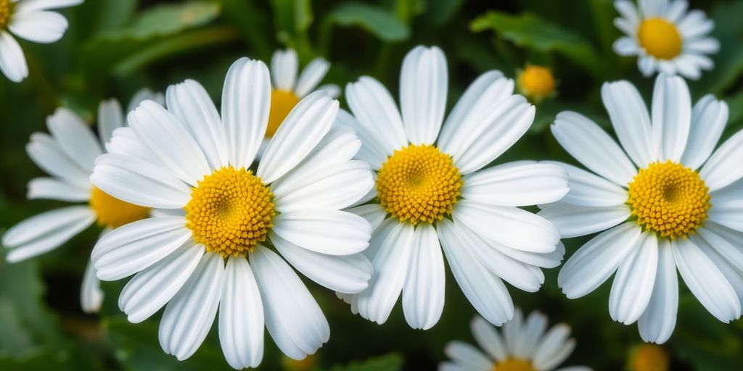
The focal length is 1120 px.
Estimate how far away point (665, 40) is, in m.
0.231
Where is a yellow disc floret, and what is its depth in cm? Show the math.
Pixel: (230, 211)
Edges: (195, 240), (262, 183)
Apparent span = sqrt((262 - 195)^2 + (240 - 183)^2) = 88 px
Physical span ≈ 1.5 cm
Distance from the camera = focal length * physical span / apparent span = 1120 * 1.5 / 88 = 19.1 cm
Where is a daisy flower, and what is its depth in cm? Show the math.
Pixel: (450, 193)
Edges: (426, 48), (488, 319)
Apparent span = sqrt((488 - 426)^2 + (319 - 48)^2) = 278 px
Physical span ≈ 4.7 cm
Distance from the camera = focal length * physical span / apparent span = 1120 * 4.7 / 278 = 18.9 cm
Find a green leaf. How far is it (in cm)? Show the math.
Pixel: (539, 37)
Edges: (480, 17), (600, 62)
Apparent span = sqrt((600 - 480)^2 + (62 - 17)^2) = 128 px
Physical span ≈ 2.6 cm
Distance from the camera = focal length * physical span / apparent span = 1120 * 2.6 / 128 = 22.8 cm
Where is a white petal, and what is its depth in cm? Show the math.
Pixel: (287, 306)
Edges: (257, 246), (313, 353)
Apparent span = sqrt((313 - 257)^2 + (353 - 246)^2) = 121 px
Physical span ≈ 1.9 cm
Distance from the camera = focal length * physical span / apparent span = 1120 * 1.9 / 121 = 17.6 cm
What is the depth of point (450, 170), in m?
0.190
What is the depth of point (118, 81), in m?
0.259
